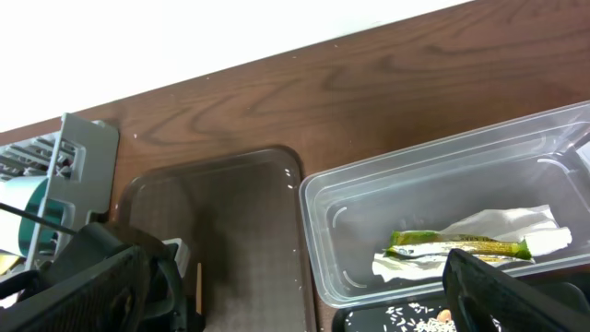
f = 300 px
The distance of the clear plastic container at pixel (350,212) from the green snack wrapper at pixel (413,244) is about 9.0 centimeters.
